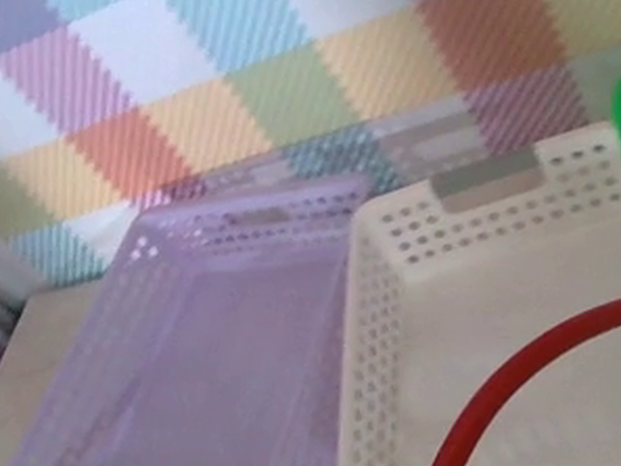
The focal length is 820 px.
Prompt: The point at (452, 299) or the point at (325, 249): which one is nearer the camera? Answer in a sentence.
Response: The point at (452, 299) is closer to the camera.

Prompt: What distance is the point at (423, 283) from the camera at? Answer in a sentence.
Response: The camera is 65.2 cm from the point at (423, 283).

Prompt: How far back from the lens is the point at (176, 19)? Tell me briefly.
Response: Close to 66.6 cm.

